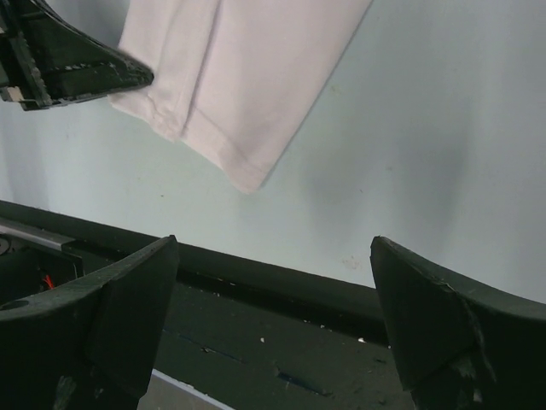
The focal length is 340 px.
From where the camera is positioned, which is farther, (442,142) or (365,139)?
(365,139)

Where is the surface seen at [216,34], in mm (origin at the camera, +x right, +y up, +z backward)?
(-46, 132, -253)

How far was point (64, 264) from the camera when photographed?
0.414 metres

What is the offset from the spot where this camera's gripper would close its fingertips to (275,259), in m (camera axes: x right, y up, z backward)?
(0.000, -0.025, -0.121)

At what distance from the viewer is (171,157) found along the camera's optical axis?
302 millimetres

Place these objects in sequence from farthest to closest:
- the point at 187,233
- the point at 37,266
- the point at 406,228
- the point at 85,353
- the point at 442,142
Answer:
the point at 37,266, the point at 187,233, the point at 406,228, the point at 442,142, the point at 85,353

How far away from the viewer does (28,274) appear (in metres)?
0.424

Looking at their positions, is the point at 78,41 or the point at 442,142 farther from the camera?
the point at 78,41

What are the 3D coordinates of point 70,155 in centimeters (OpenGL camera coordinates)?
(-23.7, 6.0, -37.9)

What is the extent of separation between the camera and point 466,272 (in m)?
0.203

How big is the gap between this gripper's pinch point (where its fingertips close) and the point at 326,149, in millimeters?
104

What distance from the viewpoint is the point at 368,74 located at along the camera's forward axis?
206 mm

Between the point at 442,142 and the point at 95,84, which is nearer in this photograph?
the point at 442,142

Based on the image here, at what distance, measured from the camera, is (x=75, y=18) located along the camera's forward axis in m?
0.326

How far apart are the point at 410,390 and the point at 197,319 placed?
0.836 ft

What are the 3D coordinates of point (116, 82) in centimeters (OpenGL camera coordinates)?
(-13.3, 10.3, -27.3)

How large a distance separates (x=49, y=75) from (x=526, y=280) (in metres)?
0.354

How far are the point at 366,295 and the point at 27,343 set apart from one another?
213mm

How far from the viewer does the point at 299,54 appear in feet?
0.737

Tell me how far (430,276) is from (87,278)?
10.1cm

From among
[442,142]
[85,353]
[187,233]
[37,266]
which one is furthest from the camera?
[37,266]

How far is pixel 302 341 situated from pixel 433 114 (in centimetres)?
19.3

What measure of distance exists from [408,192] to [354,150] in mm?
44

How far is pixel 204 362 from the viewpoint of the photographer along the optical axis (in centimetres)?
33.4

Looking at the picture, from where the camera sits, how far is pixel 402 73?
0.197 meters

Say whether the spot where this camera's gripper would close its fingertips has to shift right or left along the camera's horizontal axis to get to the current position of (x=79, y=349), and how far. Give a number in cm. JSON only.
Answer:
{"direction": "left", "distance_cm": 4.5}

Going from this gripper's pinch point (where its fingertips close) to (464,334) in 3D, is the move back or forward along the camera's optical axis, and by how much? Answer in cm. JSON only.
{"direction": "back", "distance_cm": 7.3}
